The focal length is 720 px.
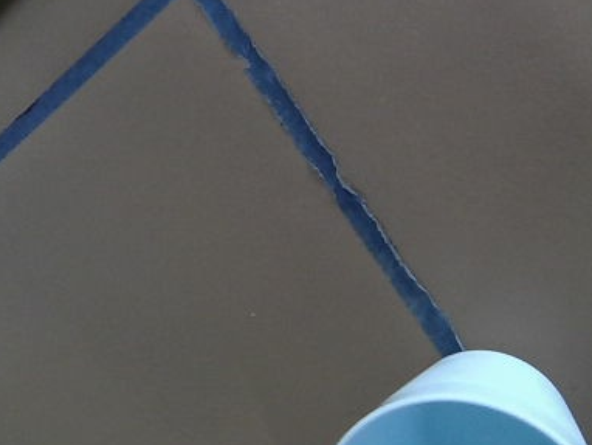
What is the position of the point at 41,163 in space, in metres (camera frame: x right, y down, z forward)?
(-0.112, -0.026, 0.314)

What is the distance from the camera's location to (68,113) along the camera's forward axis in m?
0.31

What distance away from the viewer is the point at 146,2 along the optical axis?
0.29 metres

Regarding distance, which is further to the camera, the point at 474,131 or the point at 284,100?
the point at 284,100

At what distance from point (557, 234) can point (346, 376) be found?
0.308 feet

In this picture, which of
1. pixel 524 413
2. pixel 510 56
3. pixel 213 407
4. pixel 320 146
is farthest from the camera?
pixel 213 407

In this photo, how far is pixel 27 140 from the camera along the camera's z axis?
0.32 m

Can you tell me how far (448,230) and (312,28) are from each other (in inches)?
3.58

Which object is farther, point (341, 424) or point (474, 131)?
point (341, 424)

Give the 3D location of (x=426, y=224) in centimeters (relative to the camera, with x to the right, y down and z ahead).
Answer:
(4.8, 0.0, 26.1)

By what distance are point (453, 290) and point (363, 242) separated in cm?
3.7

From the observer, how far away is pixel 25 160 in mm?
317

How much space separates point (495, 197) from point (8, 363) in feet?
0.75

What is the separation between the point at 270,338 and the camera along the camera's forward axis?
0.29 metres

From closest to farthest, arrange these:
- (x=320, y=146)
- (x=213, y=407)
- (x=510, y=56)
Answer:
(x=510, y=56), (x=320, y=146), (x=213, y=407)

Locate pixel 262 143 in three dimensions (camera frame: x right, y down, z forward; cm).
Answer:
(-1.3, -3.1, 27.9)

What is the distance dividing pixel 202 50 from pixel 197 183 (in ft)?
0.17

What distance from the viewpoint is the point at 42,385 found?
1.064ft

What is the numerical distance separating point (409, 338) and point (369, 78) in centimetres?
9.7

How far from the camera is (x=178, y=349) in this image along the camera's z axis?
300 mm

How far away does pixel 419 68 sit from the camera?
10.11 inches

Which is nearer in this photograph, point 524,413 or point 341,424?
point 524,413

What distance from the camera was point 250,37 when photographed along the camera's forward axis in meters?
0.28
